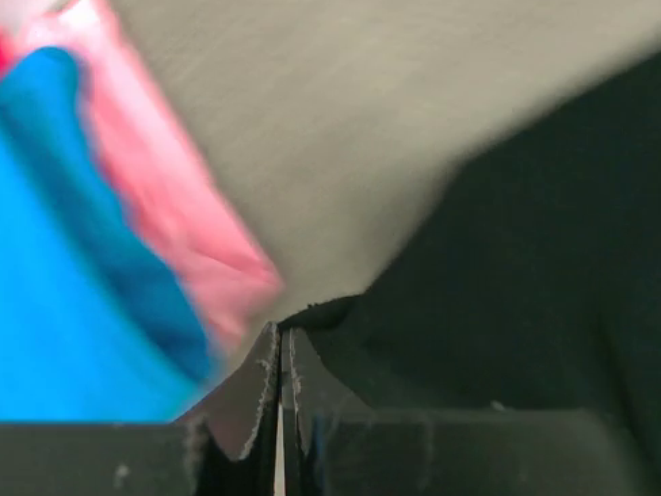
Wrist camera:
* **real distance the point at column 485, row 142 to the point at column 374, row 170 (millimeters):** 53
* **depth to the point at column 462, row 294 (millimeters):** 251
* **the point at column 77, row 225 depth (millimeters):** 209
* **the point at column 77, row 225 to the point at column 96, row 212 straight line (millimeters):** 10
